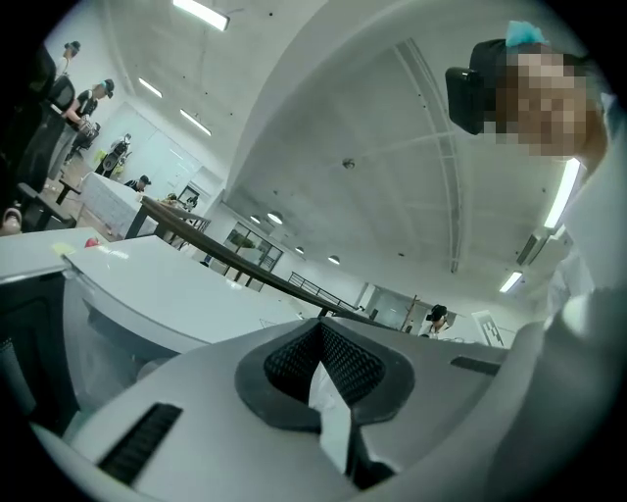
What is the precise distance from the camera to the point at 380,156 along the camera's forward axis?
2054 millimetres

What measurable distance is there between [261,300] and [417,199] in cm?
322.0

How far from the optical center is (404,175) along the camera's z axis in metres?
2.18

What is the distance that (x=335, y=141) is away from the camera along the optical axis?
213.2 centimetres

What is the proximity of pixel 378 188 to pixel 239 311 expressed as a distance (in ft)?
10.35

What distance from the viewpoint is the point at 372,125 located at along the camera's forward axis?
1639 mm

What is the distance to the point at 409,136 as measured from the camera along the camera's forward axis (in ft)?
4.96

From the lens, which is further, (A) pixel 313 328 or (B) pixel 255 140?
(B) pixel 255 140

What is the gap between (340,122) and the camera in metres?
1.78

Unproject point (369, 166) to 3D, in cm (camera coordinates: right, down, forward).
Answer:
(97.6, -146.8, 232.6)

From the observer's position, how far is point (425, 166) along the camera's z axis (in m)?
1.78

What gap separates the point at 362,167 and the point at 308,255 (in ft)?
14.50

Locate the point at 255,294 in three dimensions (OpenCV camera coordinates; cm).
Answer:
(-15.4, 11.8, 36.3)

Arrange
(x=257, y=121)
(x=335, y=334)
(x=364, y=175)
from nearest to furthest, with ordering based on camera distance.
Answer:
(x=335, y=334)
(x=257, y=121)
(x=364, y=175)

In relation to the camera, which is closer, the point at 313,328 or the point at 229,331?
the point at 313,328

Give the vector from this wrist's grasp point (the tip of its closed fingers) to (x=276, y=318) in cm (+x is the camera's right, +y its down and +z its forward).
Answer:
(-8.9, 9.5, 18.7)

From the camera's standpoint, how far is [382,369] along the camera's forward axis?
0.05 meters

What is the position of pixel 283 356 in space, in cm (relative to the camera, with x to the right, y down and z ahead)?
(-1.7, 5.9, 7.0)

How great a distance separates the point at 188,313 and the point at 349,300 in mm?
6228

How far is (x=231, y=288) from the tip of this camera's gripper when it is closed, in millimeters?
272

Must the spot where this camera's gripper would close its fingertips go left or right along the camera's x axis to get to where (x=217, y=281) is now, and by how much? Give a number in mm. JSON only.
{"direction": "left", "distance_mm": 214}

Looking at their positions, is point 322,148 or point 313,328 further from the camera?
point 322,148

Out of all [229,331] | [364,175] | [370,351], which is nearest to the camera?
[370,351]

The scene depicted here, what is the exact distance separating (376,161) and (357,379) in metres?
2.81

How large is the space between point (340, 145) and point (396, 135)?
91.3 centimetres

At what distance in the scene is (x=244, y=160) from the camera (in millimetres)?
2066

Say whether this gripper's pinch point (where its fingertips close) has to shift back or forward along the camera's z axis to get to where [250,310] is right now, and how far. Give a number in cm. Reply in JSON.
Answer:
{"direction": "forward", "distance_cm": 15.0}
